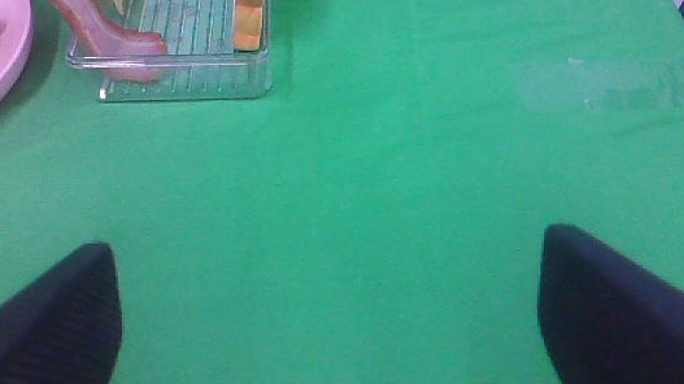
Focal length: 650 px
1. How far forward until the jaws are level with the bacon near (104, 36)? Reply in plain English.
Along where the gripper points, the separation between its tips and the bacon near (104, 36) is 13in.
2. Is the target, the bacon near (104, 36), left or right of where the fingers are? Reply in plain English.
Relative to the gripper, the bacon near (104, 36) is on the left.
